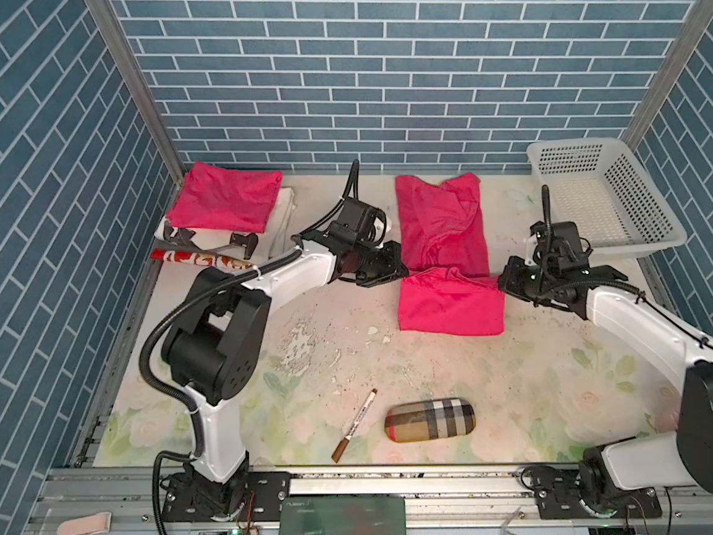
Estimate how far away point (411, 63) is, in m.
1.01
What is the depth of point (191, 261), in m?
1.04
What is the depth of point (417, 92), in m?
1.07
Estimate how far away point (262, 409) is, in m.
0.85
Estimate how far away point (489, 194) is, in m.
1.22
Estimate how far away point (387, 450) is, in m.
0.80
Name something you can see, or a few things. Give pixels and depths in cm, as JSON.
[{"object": "aluminium front rail", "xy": [75, 521], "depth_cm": 70.2}, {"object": "green circuit board", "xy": [316, 523], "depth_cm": 71.1}, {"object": "plaid beige glasses case", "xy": [438, 418], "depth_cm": 80.0}]
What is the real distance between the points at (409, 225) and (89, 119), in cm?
70.5
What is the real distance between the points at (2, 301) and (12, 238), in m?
0.10
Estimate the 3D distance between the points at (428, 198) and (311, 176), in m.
0.33
